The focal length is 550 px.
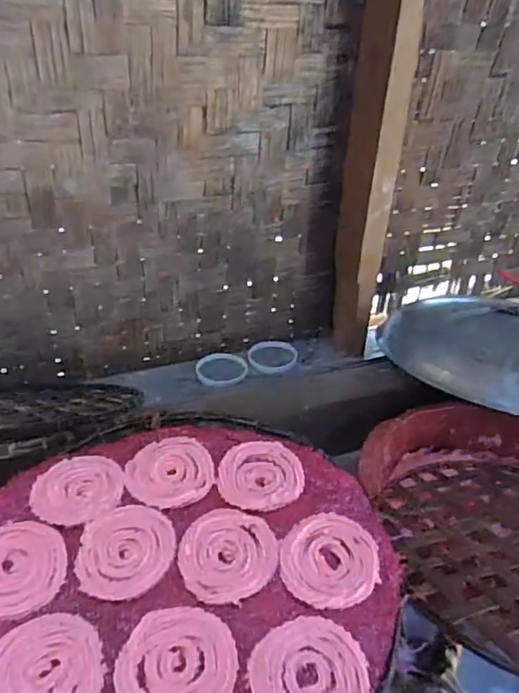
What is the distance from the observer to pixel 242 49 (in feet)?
2.36

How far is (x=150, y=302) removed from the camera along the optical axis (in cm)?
89.9

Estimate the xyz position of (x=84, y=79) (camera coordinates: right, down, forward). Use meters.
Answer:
(-0.210, -0.321, 0.671)

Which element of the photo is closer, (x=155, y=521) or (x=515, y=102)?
(x=155, y=521)

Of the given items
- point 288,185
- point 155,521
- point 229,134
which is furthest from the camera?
point 288,185

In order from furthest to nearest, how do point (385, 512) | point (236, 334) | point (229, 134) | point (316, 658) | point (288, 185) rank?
point (236, 334) > point (288, 185) > point (229, 134) > point (385, 512) > point (316, 658)

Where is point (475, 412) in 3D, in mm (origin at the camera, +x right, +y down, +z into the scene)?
(341, 105, 856)

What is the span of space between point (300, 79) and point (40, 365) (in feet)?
1.95

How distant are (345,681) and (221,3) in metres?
0.73

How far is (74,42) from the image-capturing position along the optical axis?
0.65 m

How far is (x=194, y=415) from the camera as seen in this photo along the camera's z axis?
0.60 metres

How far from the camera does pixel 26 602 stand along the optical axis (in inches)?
16.69

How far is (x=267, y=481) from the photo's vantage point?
525 mm

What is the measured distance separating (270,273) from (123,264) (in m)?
0.25

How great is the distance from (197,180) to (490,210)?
1.970 ft

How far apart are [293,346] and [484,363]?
361mm

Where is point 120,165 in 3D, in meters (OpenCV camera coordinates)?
(-0.187, -0.244, 0.749)

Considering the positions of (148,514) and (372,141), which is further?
(372,141)

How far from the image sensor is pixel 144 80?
27.49 inches

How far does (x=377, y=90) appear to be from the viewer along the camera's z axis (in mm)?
746

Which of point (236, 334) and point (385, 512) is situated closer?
point (385, 512)

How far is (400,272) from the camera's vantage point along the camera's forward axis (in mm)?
1062

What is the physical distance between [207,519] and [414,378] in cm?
47.1
